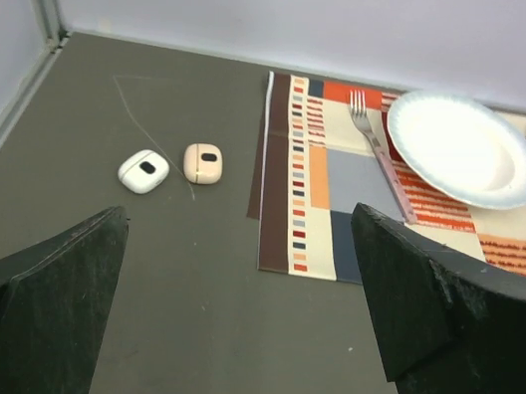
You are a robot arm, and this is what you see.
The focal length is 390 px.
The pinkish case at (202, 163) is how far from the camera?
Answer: ~45.1 centimeters
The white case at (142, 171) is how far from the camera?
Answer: ~43.2 centimeters
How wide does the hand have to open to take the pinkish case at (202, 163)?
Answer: ~4.5 centimeters
